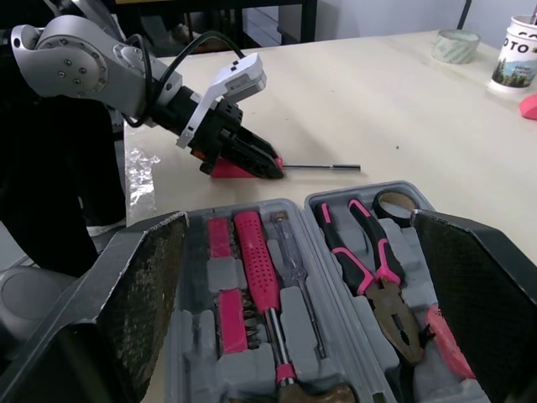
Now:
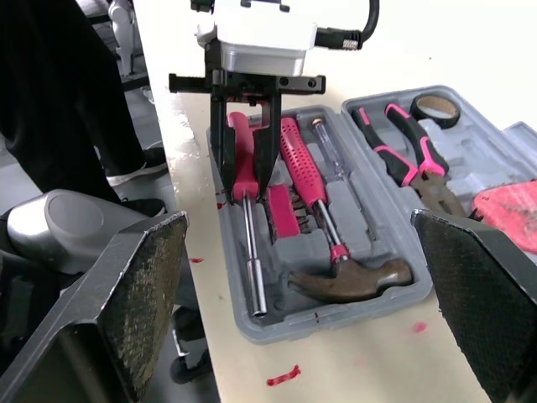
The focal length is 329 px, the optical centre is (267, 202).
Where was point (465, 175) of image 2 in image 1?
[421, 282]
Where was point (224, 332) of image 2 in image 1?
out of view
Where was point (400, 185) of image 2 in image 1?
[355, 293]
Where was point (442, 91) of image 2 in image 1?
[404, 187]
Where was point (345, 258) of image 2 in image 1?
[290, 381]
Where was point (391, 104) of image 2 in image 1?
[353, 200]
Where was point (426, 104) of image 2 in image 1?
[388, 200]
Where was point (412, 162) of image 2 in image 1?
[368, 267]
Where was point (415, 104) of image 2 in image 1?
[377, 201]
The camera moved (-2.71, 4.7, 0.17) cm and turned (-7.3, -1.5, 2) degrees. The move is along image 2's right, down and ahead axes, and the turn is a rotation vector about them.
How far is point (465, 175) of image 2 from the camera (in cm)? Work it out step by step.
In image 1: (421, 282)
Lens distortion: small
Corrected for the turn = (421, 282) rotated by (7.3, 1.5, -2) degrees = (430, 234)
Shift in y = 234 - 175 = 59 px
Pixels from centre = 234 - 202 = 32 px
Depth = (focal length * move down - pixels from centre * move ahead) / shift = (329 * 4.7 - 32 * 0.17) / 59 = (1546.3 - 5.44) / 59 = 1540.86 / 59 = 26.1 cm
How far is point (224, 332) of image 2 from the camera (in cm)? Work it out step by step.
In image 1: out of view, so can't triangulate
Estimated depth ~ 19.7 cm
